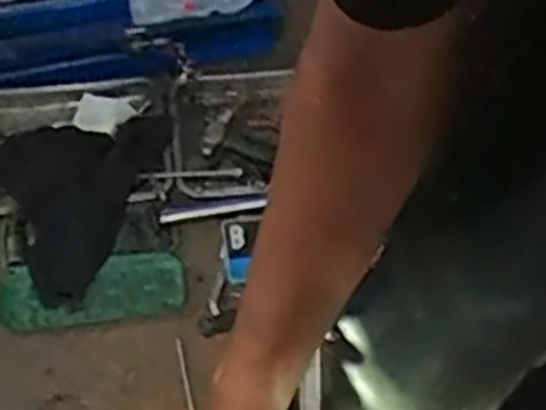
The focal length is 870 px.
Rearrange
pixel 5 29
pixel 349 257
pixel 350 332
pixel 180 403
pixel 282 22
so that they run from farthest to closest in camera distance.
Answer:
pixel 282 22, pixel 5 29, pixel 180 403, pixel 350 332, pixel 349 257

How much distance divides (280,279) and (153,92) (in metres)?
1.10

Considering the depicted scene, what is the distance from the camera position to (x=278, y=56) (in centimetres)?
177.4

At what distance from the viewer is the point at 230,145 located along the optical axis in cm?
155.9

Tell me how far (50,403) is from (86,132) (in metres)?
0.47

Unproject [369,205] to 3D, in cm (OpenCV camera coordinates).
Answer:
(5.9, 0.0, 53.5)

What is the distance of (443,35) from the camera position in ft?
1.56

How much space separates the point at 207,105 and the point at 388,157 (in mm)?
1077

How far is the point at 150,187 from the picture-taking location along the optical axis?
1.51 metres

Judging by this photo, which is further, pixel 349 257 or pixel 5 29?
pixel 5 29

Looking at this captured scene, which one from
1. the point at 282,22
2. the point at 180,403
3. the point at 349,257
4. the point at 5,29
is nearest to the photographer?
the point at 349,257

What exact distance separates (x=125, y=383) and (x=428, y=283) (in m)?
0.83

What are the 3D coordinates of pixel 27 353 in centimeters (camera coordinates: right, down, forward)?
(-37.6, 22.9, 135.8)

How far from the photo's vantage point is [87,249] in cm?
144.9

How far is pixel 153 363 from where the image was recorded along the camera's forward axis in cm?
137.7

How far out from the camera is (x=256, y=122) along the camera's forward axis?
1.57 metres

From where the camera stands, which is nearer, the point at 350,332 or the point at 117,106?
the point at 350,332

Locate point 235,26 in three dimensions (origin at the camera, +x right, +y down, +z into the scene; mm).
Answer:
(-68, -326, 1629)

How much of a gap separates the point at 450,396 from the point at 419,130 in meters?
0.24

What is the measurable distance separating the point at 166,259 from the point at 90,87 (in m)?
0.37

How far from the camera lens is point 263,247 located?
1.843 feet

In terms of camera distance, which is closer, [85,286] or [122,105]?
[85,286]

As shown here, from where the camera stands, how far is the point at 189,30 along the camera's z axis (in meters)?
1.52
